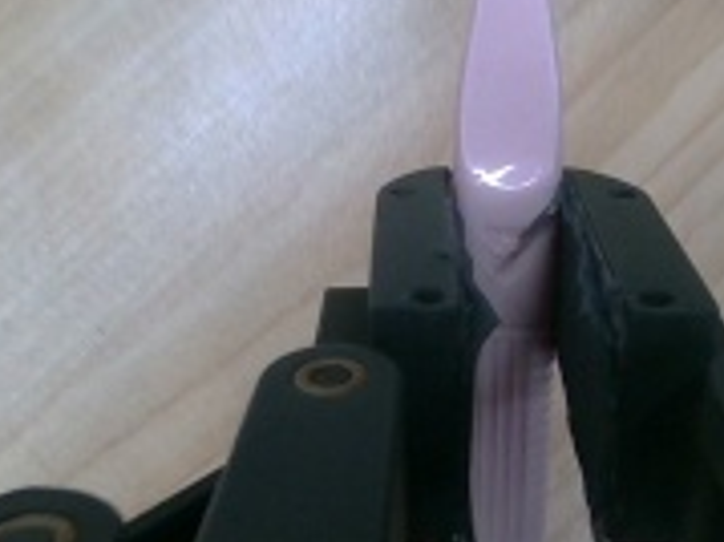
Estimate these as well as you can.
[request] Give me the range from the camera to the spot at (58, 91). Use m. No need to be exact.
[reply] About 0.16 m
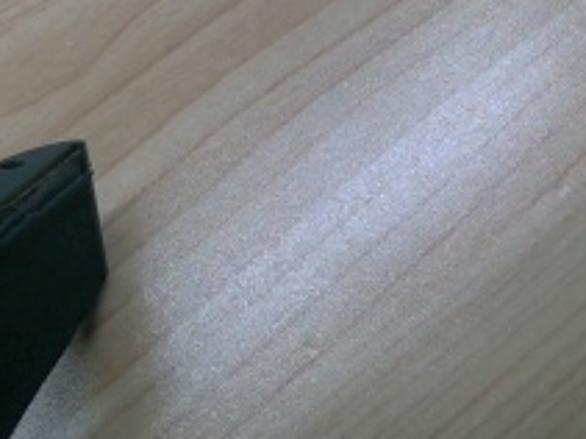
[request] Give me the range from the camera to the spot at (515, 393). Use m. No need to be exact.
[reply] About 0.09 m
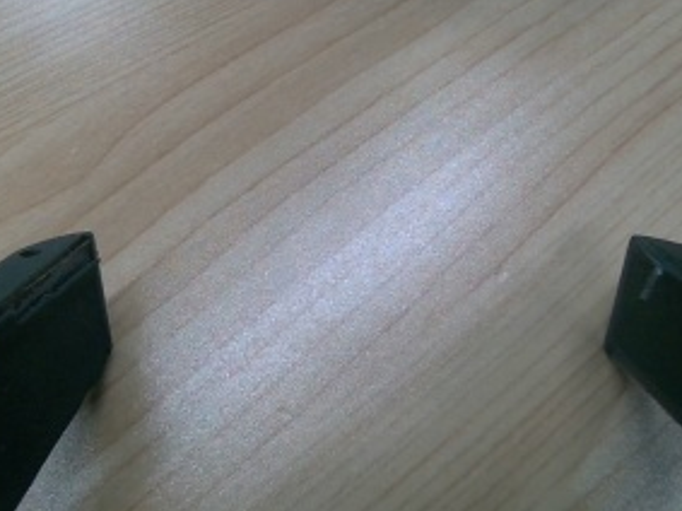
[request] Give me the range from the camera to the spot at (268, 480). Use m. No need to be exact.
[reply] About 0.09 m
